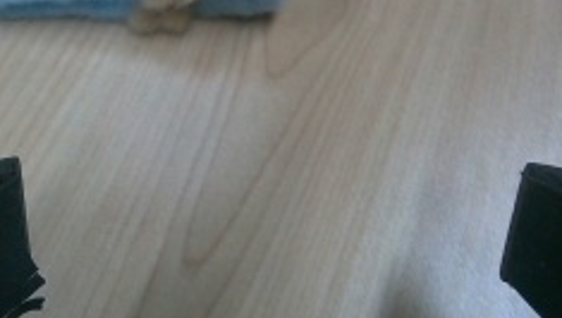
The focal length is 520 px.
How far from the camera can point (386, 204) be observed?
134 mm

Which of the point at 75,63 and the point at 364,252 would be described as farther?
the point at 75,63

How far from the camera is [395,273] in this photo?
4.94 inches

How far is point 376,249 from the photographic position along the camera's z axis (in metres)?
0.128

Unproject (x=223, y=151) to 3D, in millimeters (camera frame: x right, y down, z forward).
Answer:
(-16, -2, 138)

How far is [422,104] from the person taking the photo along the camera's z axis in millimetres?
148

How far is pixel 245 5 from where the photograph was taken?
15.1 cm

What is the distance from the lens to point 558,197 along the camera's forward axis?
0.275ft

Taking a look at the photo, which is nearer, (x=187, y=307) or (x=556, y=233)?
(x=556, y=233)

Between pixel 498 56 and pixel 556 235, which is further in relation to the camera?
pixel 498 56

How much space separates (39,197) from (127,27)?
61 millimetres

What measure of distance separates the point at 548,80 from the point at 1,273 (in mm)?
146

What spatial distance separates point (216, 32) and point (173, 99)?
0.089 feet

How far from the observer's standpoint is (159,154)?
0.137m

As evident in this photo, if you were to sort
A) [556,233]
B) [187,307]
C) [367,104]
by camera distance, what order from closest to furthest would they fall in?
[556,233], [187,307], [367,104]

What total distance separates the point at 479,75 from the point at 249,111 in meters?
0.066

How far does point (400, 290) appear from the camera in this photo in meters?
0.124

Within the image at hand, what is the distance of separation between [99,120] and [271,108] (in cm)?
4.8

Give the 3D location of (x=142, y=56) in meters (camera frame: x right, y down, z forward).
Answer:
(-0.042, -0.031, 0.153)

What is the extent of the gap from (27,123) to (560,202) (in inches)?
5.04

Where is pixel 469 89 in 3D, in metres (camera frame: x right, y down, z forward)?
(0.052, -0.019, 0.151)

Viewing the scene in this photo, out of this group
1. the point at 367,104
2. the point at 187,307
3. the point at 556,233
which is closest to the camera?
the point at 556,233

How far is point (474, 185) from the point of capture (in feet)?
0.451
